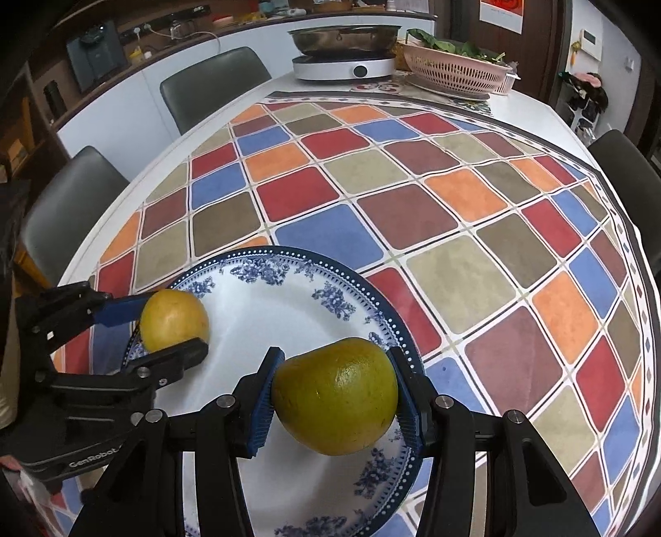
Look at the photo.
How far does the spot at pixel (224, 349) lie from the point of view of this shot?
~15.6 cm
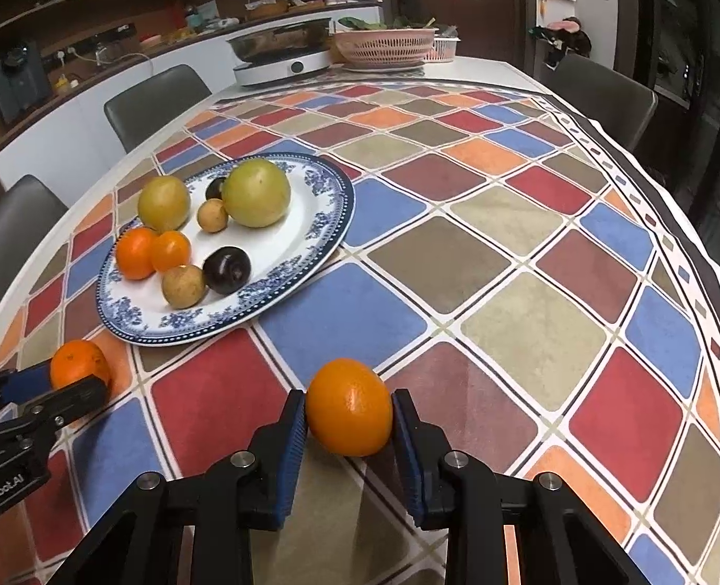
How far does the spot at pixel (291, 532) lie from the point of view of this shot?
~10.0 cm
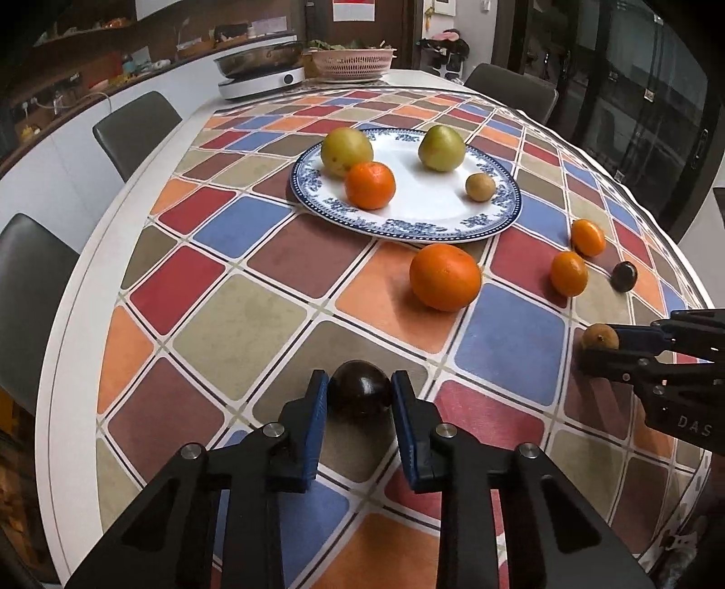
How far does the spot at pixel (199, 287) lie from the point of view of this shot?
~17.4 cm
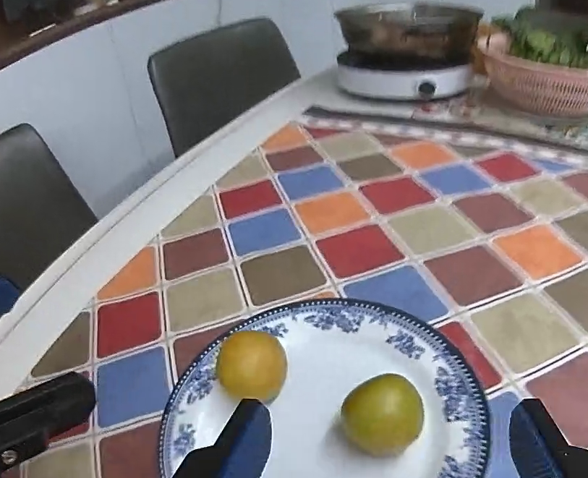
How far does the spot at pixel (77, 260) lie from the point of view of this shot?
~50.0 cm
